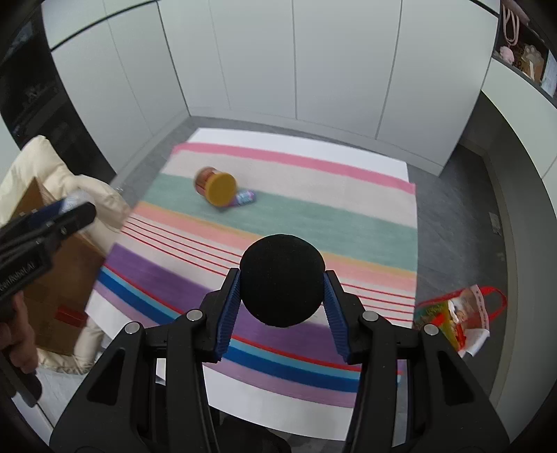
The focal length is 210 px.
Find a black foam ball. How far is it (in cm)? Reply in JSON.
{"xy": [281, 268], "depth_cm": 11.7}
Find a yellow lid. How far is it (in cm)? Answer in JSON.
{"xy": [219, 186], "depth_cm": 33.4}
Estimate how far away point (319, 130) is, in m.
1.154
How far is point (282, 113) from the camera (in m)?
1.159
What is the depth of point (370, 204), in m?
0.361
